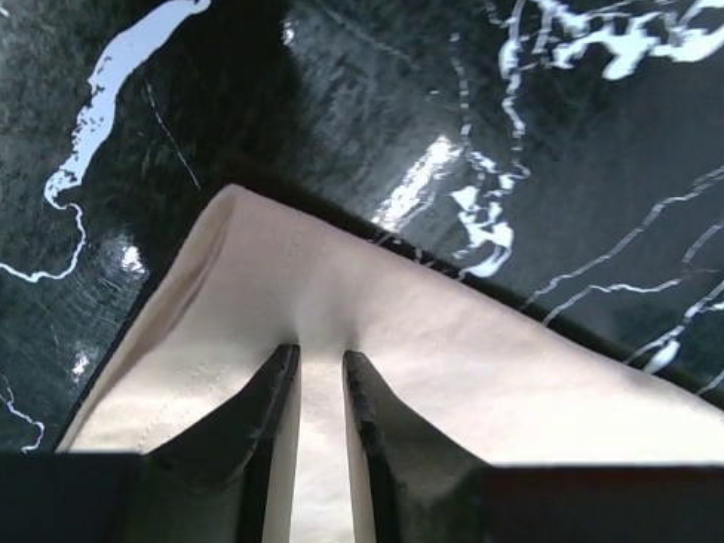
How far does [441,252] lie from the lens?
150mm

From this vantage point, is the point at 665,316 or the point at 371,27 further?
the point at 665,316

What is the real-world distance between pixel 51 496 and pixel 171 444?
53 millimetres

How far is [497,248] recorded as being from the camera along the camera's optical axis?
0.509 ft

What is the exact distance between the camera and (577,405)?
20.8 centimetres

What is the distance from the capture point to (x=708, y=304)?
0.199 m

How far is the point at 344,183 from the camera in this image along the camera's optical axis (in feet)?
0.425

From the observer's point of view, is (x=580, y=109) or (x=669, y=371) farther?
(x=669, y=371)

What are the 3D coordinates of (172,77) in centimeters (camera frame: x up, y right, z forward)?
(3.6, -3.5, 10.5)

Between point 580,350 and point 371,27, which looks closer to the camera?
point 371,27

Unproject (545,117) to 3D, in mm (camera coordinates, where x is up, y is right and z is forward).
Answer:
(35, 41, 134)

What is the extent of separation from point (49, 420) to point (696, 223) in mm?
188

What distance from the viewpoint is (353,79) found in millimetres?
116

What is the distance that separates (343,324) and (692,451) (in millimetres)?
190

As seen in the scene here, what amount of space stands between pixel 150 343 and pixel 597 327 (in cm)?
13.7

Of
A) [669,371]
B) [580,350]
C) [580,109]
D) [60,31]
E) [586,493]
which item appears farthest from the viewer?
[669,371]

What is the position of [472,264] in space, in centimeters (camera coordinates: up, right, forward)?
(0.2, 2.9, 15.6)

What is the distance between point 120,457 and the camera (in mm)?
34

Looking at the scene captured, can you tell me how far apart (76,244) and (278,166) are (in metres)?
0.046

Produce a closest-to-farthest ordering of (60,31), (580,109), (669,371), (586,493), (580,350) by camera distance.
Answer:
(586,493) → (60,31) → (580,109) → (580,350) → (669,371)

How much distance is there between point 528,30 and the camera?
12.1 cm

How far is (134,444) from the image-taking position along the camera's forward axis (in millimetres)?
158

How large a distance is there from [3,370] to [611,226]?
16.1cm
